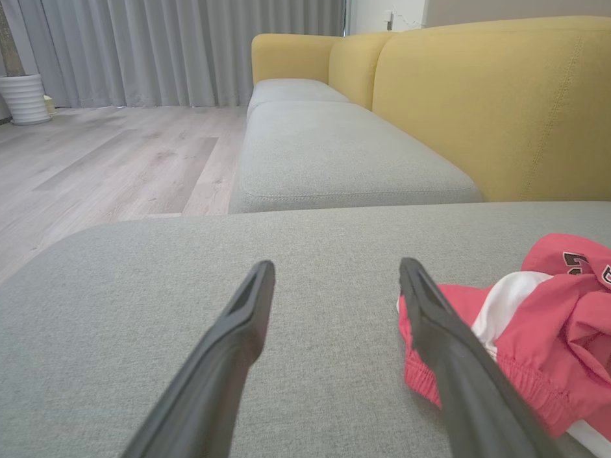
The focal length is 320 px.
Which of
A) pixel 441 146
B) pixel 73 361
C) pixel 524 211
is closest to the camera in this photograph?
pixel 73 361

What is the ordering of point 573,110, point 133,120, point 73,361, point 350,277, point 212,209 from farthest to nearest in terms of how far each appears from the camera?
point 133,120
point 212,209
point 573,110
point 350,277
point 73,361

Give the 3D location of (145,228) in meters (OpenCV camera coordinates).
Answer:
(-0.219, -0.001, 0.456)

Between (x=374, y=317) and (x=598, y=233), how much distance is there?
37.9cm

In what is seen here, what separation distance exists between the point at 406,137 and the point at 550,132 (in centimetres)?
44.1

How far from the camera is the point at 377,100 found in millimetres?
1504

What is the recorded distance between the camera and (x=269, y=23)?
10.801 feet

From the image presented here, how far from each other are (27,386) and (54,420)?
0.044 m

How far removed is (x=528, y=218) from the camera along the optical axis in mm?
443

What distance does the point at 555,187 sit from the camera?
0.629 meters

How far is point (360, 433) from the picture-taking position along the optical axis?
196mm

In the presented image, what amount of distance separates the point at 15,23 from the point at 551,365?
14.082 feet

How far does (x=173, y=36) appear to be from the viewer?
3262mm

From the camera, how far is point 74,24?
123.94 inches

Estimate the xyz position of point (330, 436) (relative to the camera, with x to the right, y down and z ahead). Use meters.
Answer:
(0.016, 0.134, 0.196)

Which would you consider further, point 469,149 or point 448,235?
point 469,149

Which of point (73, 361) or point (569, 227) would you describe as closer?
point (73, 361)

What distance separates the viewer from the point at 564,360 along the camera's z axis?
0.176 metres

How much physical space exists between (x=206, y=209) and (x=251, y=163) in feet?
2.119

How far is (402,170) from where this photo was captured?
2.302 ft

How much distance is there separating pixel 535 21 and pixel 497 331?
0.810 m

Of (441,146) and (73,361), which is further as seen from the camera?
(441,146)

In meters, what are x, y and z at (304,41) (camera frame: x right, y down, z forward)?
(0.000, -1.520, 2.608)
